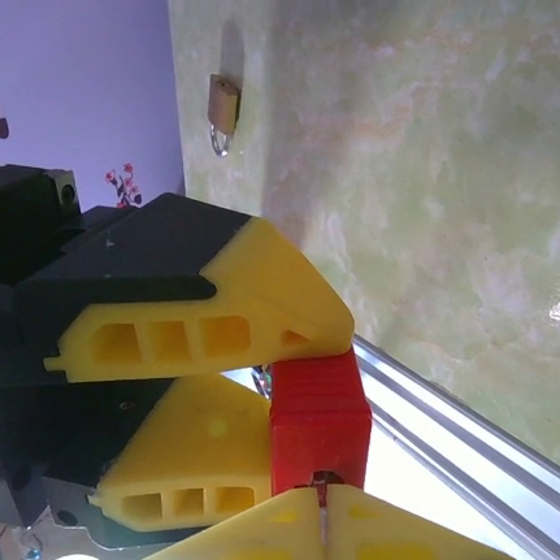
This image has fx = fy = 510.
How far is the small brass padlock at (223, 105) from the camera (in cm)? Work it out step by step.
True span ~ 7.4 cm
Endpoints: (220, 155), (225, 78)
Span in pixels = sqrt((225 - 220)**2 + (155 - 78)**2) = 77 px
Depth = focal length * true span / span in pixels = 510 * 7.4 / 77 = 49.0 cm
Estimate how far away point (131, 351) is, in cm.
11.1
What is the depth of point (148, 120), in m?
0.698
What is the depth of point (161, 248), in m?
0.112
